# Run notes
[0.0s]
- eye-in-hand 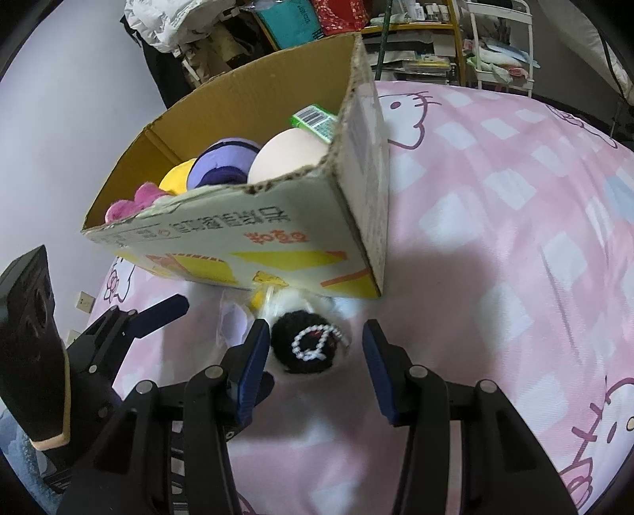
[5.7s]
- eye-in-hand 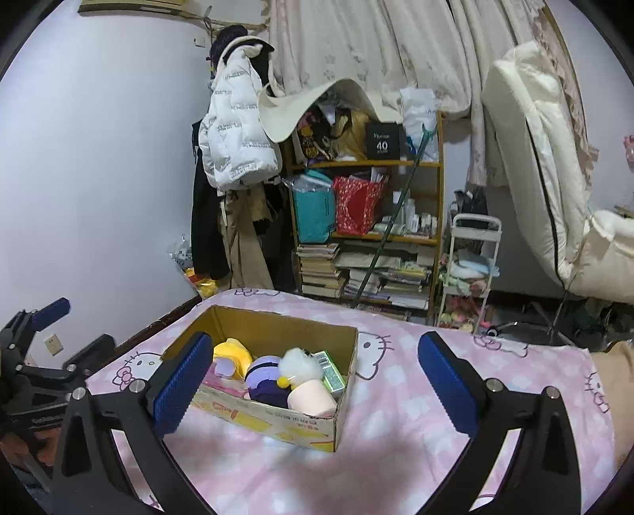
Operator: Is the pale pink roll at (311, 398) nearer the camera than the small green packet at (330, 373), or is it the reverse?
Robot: the pale pink roll
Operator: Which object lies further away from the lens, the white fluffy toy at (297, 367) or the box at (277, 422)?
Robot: the white fluffy toy
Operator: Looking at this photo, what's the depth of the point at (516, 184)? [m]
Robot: 0.65 m
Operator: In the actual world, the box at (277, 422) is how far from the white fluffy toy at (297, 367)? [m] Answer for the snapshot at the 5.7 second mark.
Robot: 0.08 m
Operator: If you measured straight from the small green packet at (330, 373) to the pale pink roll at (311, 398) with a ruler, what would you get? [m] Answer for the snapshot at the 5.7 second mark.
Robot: 0.07 m
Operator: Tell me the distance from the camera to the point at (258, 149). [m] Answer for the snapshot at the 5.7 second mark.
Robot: 0.82 m
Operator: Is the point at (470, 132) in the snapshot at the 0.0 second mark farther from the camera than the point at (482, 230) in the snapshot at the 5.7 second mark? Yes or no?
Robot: no
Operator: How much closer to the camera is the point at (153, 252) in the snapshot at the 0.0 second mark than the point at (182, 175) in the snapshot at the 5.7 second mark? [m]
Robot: 1.02 m
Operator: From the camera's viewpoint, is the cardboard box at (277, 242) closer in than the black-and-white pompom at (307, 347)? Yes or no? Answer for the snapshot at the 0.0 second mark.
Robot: yes
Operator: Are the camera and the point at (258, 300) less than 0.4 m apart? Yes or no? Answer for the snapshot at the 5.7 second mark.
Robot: no
